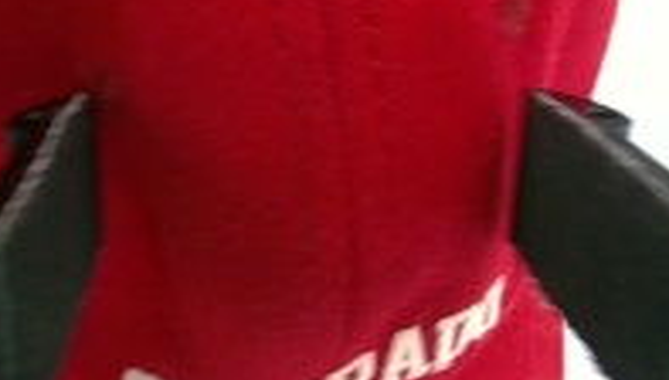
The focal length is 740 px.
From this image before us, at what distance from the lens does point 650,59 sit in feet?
1.290

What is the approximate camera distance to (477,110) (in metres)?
0.097

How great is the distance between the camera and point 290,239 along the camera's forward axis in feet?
0.305

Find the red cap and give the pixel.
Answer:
(225,49)

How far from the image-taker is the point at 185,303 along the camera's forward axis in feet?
0.321

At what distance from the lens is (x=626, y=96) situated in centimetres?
37.1

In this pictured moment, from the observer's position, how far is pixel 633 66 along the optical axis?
38.9 centimetres
